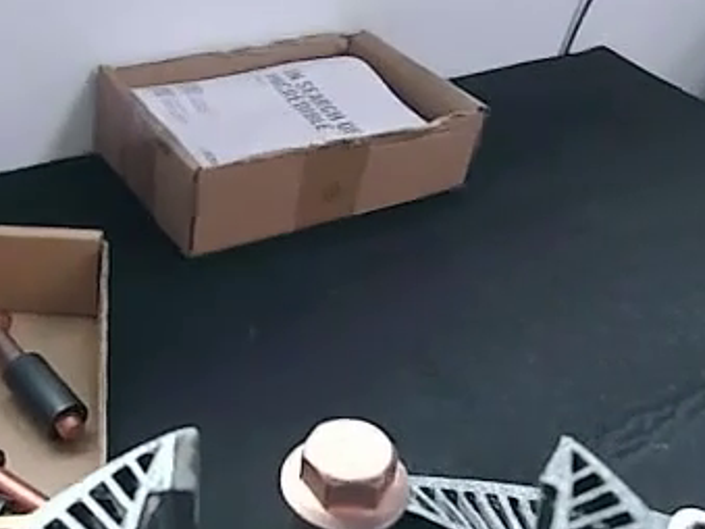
camera-nearest of point column 624, row 186 and point column 21, row 196:
Point column 21, row 196
distance from point column 387, row 363 to point column 21, row 196:
0.292 m
point column 292, row 307/point column 244, row 498 closer to camera:
Point column 244, row 498
point column 387, row 363 camera distance:
0.509 m
3D dist point column 292, row 307 to point column 244, row 498:
0.163 m
